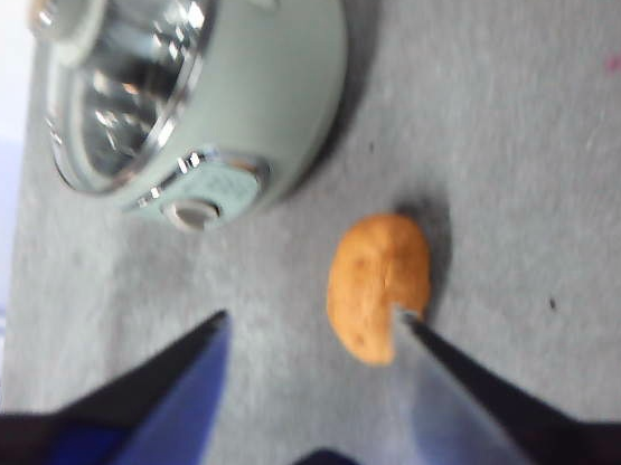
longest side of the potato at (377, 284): 9 centimetres
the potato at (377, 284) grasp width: 6 centimetres
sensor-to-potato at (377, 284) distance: 30 centimetres
